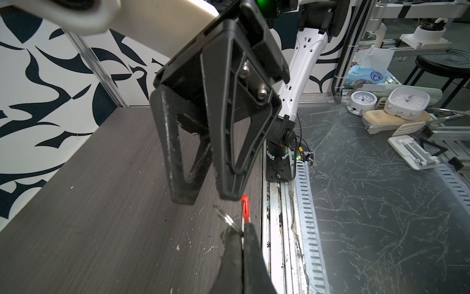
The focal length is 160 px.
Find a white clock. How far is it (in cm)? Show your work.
Location: (407, 102)
Opposite edges: (402, 118), (411, 88)
Size in the image = √((411 - 402)² + (118 - 88)²) = 31 px
True size ≈ 10.1 cm
Depth = focal length · true size / size in the image = 160 · 10.1 / 31 = 52.1 cm
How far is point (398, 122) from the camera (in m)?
0.504
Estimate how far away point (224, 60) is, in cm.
8.7
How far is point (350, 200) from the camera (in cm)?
41.0
